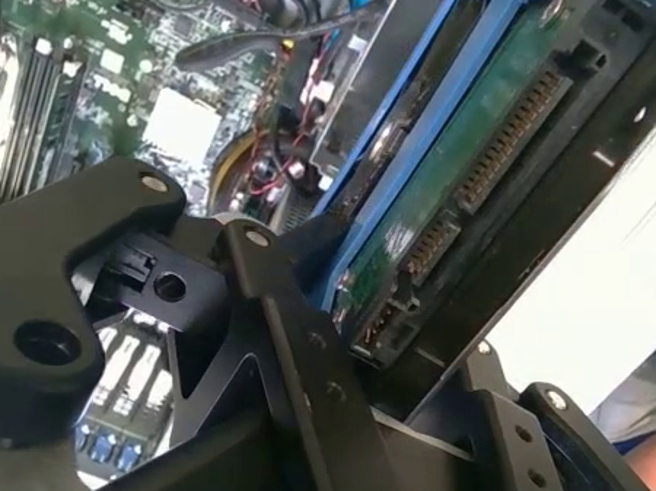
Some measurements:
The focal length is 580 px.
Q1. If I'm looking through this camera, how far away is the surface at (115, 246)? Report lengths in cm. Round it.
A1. 9 cm.

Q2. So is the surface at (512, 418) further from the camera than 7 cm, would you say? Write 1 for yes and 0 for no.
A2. 1

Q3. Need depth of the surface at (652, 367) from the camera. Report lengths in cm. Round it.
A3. 101 cm.

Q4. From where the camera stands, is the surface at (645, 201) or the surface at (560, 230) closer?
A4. The surface at (560, 230).

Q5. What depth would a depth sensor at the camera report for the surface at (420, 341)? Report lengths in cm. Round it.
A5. 10 cm.

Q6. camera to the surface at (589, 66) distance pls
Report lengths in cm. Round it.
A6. 9 cm.

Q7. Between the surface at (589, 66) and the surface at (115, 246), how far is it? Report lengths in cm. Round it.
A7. 8 cm.

